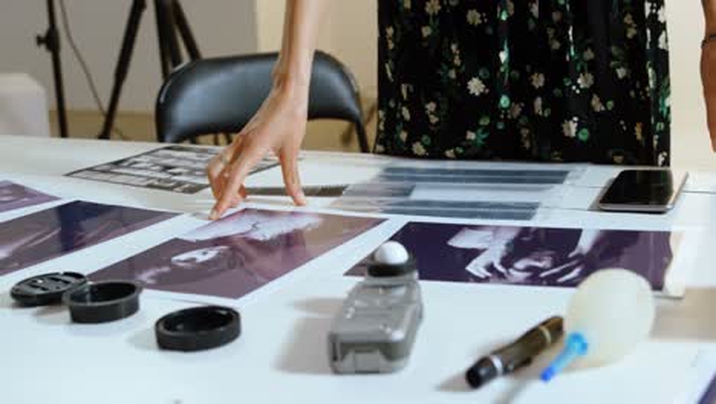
I want to know how far the round black lid at 198,328 is from the camera. [feet] Number only.
4.4
Report the depth value at point 207,317. [feet] Number only.
4.4
Point 227,282: more than 7.2ft from the lens or not?
nope
Range to point 661,262 (feet)? Number only.
4.8
Is the black marker pen at 516,352 nearer the camera than point 227,219 is?
yep
